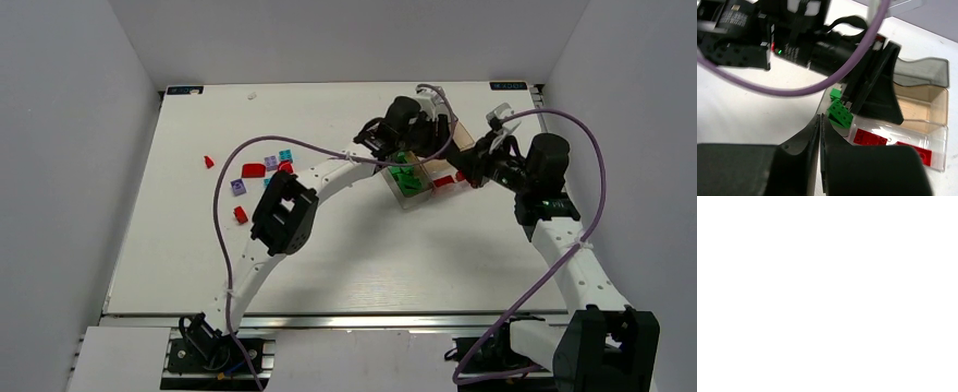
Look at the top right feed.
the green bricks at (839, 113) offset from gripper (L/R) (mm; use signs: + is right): +32
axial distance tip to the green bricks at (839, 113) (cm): 11.7
